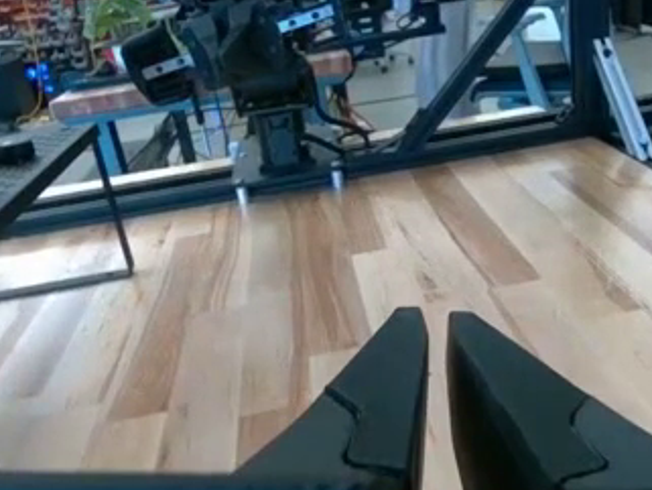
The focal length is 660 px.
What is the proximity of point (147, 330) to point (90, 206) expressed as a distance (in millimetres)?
284

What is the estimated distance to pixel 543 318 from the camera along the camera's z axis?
444 millimetres

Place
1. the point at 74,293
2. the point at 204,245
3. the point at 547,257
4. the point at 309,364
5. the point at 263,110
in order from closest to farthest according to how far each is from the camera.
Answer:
the point at 309,364
the point at 547,257
the point at 74,293
the point at 204,245
the point at 263,110

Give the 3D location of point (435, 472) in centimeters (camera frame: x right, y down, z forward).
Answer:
(5.5, 11.4, 32.7)

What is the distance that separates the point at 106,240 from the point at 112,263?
0.06 m

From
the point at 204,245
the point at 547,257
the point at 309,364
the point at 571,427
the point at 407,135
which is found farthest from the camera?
the point at 407,135

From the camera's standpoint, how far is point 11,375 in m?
0.50

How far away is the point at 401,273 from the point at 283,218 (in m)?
0.18

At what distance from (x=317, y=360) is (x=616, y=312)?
207 millimetres

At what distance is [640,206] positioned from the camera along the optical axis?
56.9cm

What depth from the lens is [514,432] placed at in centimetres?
6.8

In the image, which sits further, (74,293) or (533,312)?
(74,293)

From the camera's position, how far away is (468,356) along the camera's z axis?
0.09 m

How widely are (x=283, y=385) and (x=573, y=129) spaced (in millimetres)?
526

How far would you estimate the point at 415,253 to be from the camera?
561mm

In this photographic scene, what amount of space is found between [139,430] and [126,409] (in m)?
0.02

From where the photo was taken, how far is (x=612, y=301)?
44.7 cm

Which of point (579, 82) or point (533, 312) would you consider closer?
point (533, 312)

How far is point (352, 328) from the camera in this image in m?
0.47

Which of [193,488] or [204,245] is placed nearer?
[193,488]

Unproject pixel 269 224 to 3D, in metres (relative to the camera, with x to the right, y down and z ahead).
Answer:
(-0.055, -0.021, 0.666)

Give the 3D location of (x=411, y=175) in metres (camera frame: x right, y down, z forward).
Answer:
(0.095, -0.076, 0.718)

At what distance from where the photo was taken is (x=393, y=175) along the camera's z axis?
0.73 m
